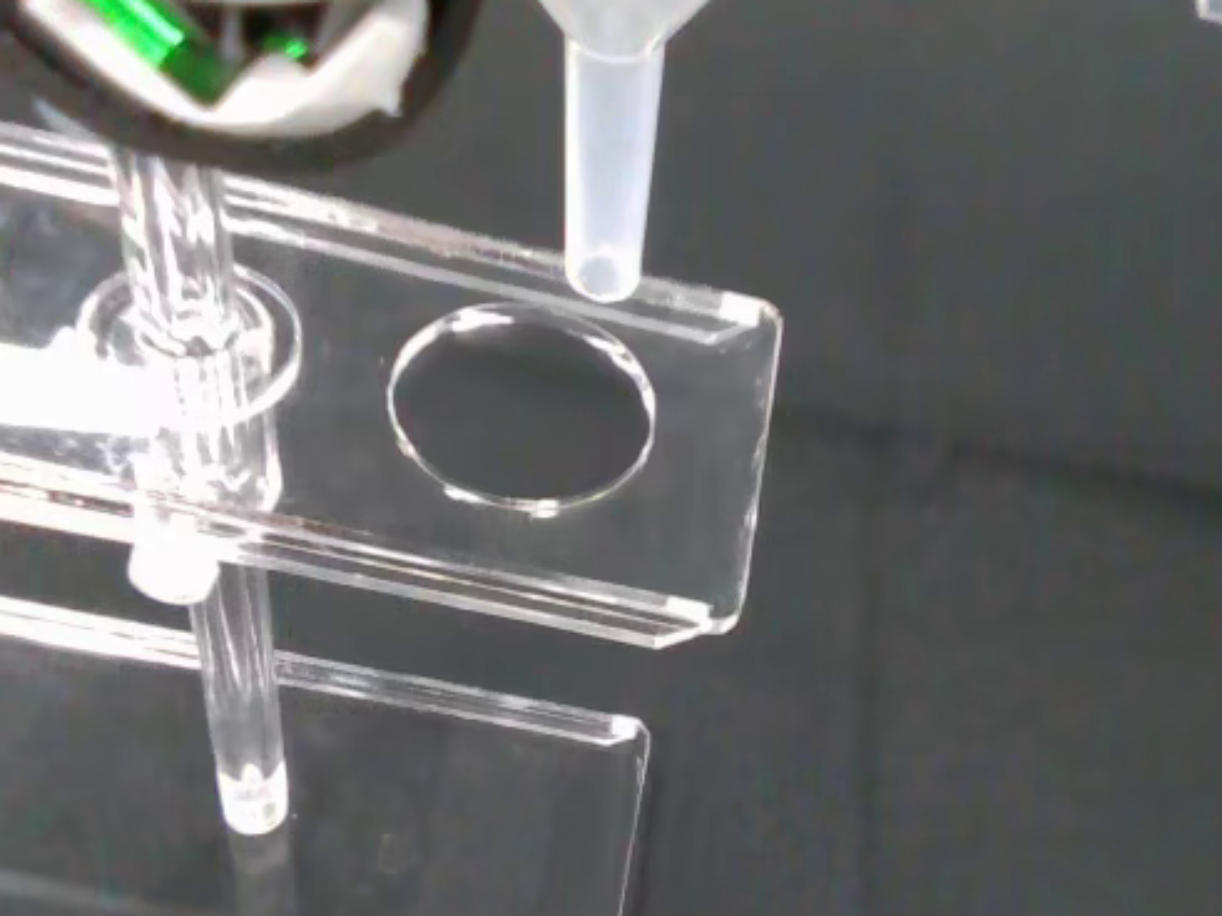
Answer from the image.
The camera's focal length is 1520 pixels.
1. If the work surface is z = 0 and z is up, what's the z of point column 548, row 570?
7.3 inches
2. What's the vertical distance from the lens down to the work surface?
15.3 inches
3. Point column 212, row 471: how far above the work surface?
7.2 inches
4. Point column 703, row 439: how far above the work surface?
7.4 inches
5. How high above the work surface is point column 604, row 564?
7.4 inches
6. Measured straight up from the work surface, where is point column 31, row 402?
7.2 inches
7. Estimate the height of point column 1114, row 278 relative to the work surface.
0.0 inches
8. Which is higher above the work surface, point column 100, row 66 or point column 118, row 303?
Point column 100, row 66
